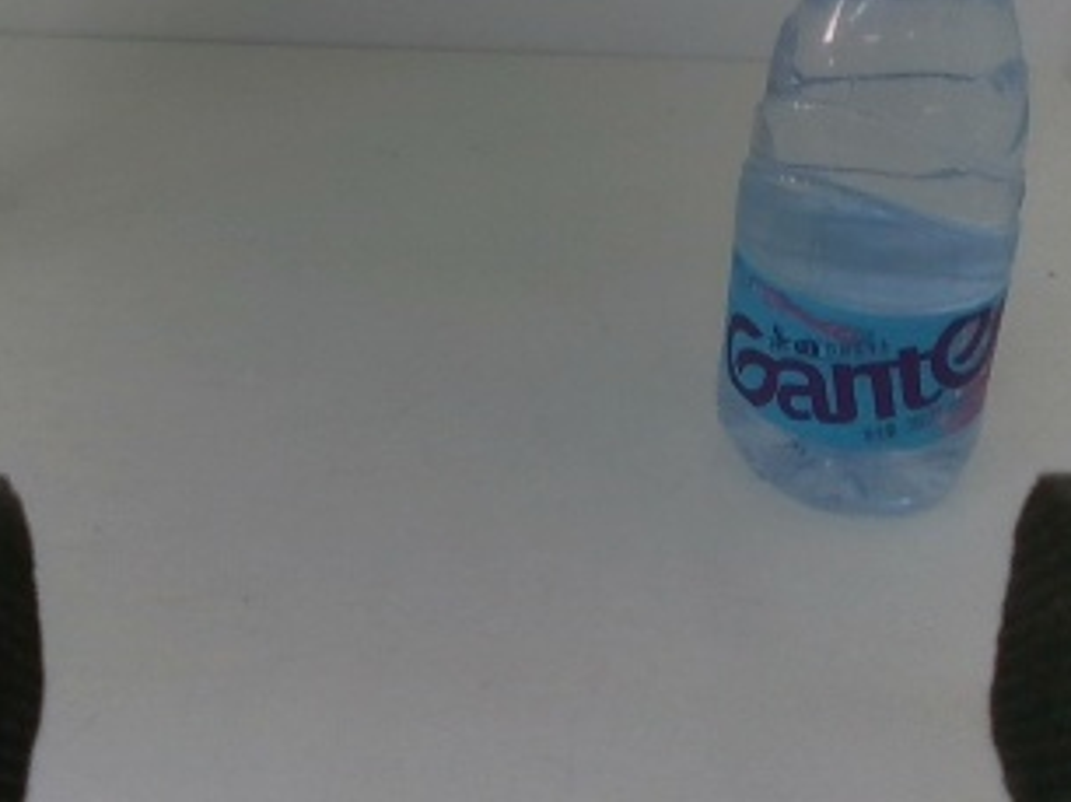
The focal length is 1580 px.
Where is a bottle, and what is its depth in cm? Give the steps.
Position in the image: (876, 211)
Edges: (755, 143), (1022, 184)
Size in pixels = √((1022 − 755)² + (184 − 143)²) = 270 px
Physical size ≈ 6.0 cm
Depth = focal length × physical size / size in pixels = 1580 × 6.0 / 270 = 35.1 cm
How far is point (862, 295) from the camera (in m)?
0.36
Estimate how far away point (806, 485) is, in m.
0.38
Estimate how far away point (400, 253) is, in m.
0.50
